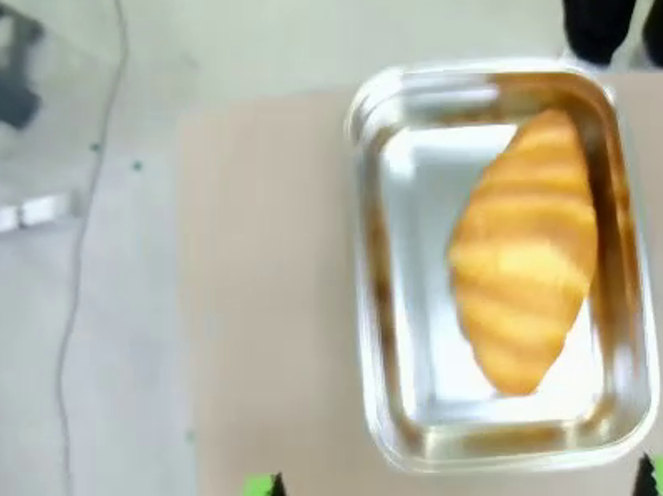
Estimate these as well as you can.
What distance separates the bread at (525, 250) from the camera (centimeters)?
I'd estimate 26.3cm.
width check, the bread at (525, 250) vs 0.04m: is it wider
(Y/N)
Y
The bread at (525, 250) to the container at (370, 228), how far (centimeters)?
7.1cm or so.
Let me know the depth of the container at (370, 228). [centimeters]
The depth is 27.4cm.
